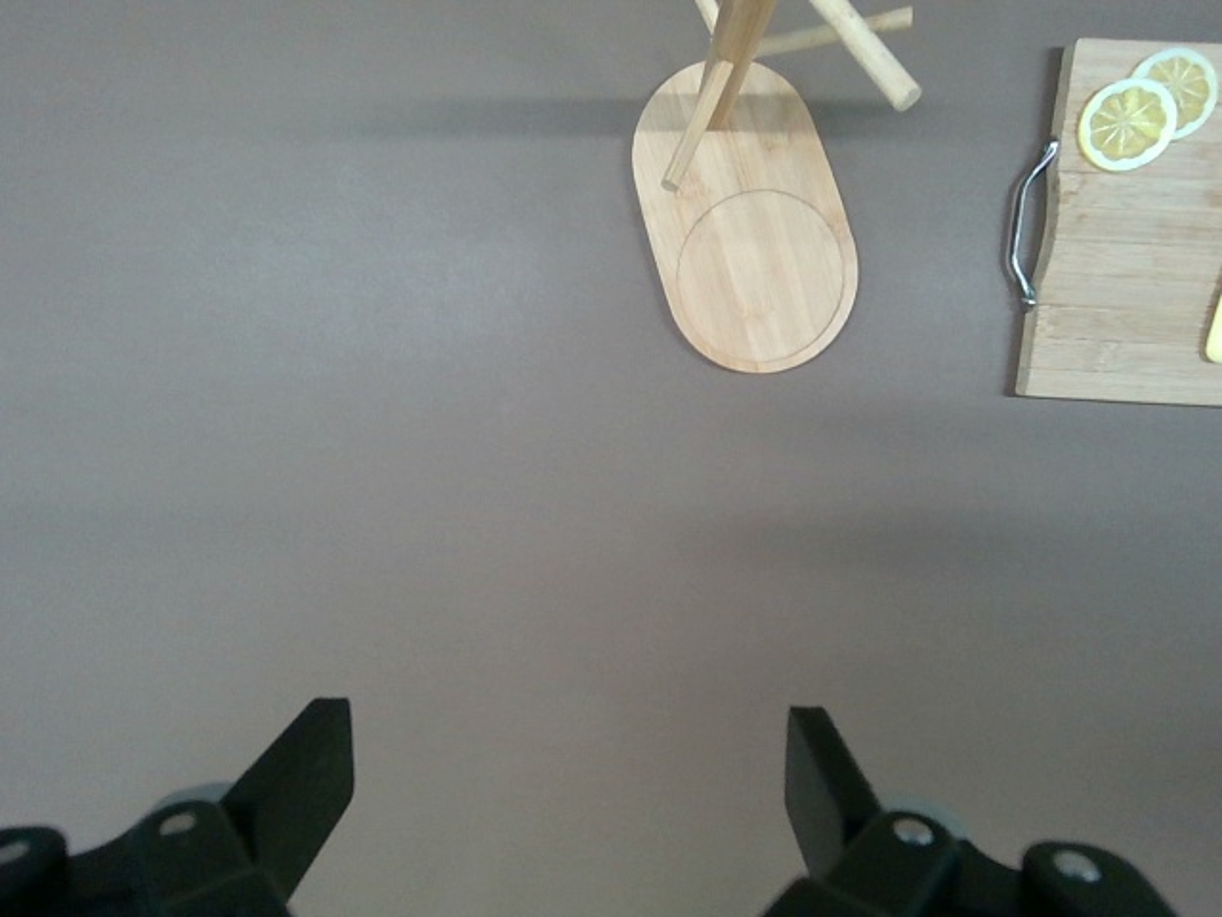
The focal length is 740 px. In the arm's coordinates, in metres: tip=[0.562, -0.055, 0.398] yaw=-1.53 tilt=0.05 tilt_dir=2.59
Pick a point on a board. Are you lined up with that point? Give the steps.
Board: at (753, 247)
Spot straight below the gripper: (619, 478)
Gap right in the image ~ 0.097 m
Gap up in the image ~ 0.166 m
Image right, in the arm's axes = (cos(yaw), sin(yaw)) = (cos(-1.53), sin(-1.53)) = (0.041, -0.999)
Image up, in the arm's axes = (-sin(yaw), cos(yaw)) = (0.999, 0.041)
Move = gap right * image right + gap up * image up = 0.097 * (0.041, -0.999) + 0.166 * (0.999, 0.041) = (0.170, -0.090) m
Target = tip + move = (0.562, -0.055) + (0.170, -0.090) = (0.732, -0.145) m
Length of the move = sqrt(0.170**2 + (-0.090)**2) = 0.192 m
Lined up (within 0.02 m)? 0.192 >= 0.02, so no
